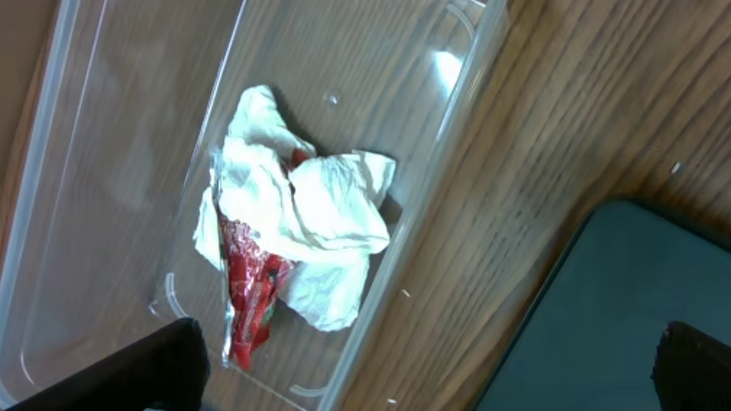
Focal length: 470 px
In the image, the black tray near (650, 335) is, relative to the napkin near (310, 210), on the right.
direction to move the red wrapper near (245, 294) to reach the black tray near (650, 335), left or right: right
For the red wrapper near (245, 294) versus the napkin near (310, 210) in the camera frame, the vertical direction is down.
In this shot, the vertical image direction of the napkin near (310, 210) with respect to the black tray near (650, 335) is up.
